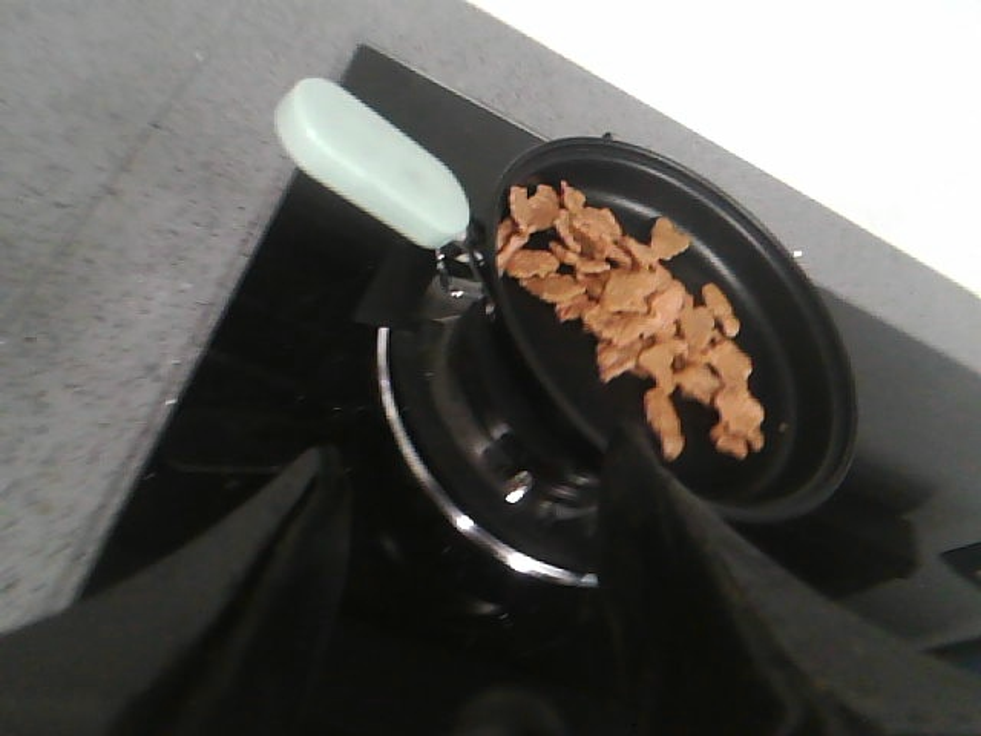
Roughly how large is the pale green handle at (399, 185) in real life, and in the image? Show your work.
True span ≈ 6.5 cm
Edge pixels: (282, 99), (464, 232)
Span in the image = √((464 - 282)² + (232 - 99)²) = 225 px
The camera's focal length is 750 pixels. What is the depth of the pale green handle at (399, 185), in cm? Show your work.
Depth = focal length × true span / span in the image = 750 × 6.5 / 225 = 21.7 cm
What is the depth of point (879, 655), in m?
0.069
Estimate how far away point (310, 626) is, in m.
0.103
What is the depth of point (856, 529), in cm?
39.2
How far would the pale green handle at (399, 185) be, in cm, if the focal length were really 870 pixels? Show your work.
Depth = focal length × true span / span in the image = 870 × 6.5 / 225 = 25.1 cm
